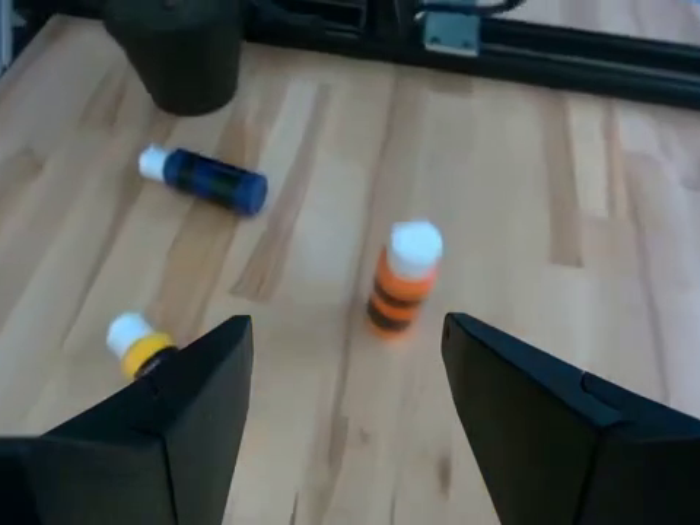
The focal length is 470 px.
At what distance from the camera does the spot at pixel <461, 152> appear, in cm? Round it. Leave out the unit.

42

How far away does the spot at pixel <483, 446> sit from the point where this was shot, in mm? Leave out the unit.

98

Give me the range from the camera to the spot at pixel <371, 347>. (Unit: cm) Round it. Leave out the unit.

33

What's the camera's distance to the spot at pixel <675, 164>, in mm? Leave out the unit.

435

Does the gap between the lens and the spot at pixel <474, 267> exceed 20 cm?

Yes.

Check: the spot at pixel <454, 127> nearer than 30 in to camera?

Yes.

